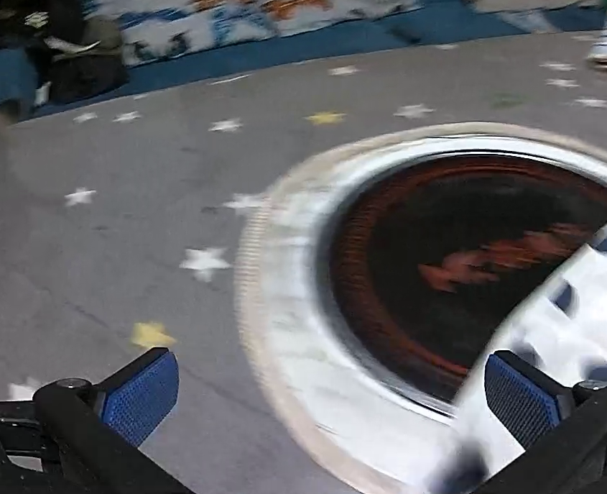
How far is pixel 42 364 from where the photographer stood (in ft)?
0.832

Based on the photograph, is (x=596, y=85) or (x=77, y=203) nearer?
(x=77, y=203)

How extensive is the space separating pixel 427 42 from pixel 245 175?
4.419 feet

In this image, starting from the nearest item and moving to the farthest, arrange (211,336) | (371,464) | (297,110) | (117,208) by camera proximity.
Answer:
(371,464), (211,336), (117,208), (297,110)

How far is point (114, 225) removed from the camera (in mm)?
343

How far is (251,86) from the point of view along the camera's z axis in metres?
0.505

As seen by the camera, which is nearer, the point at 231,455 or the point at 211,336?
the point at 231,455

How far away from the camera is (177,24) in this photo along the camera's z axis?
5.165ft

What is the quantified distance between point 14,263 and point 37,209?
6.2 centimetres

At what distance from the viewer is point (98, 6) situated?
5.195ft

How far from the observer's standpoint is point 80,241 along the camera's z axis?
0.332 metres

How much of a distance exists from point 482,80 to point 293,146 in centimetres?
21.4

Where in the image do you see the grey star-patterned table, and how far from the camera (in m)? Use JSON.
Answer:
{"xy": [55, 253], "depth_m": 0.326}

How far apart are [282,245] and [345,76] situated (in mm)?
258

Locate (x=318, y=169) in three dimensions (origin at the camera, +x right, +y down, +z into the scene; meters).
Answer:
(0.011, -0.055, 0.379)

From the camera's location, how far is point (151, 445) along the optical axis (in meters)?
0.216

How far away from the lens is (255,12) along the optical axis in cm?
165.9

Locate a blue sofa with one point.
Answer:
(281,52)

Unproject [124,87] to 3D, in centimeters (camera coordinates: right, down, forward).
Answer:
(-50.8, -44.3, 140.0)
